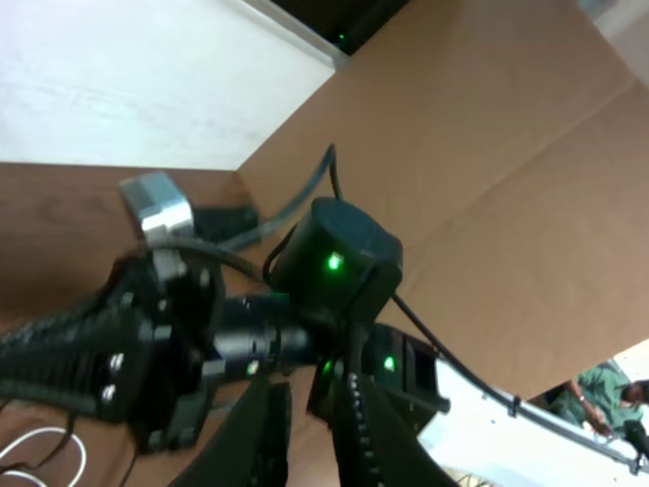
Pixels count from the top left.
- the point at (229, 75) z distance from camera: 76.2 cm
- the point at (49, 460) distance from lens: 44.4 cm
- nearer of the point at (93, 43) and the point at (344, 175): The point at (93, 43)
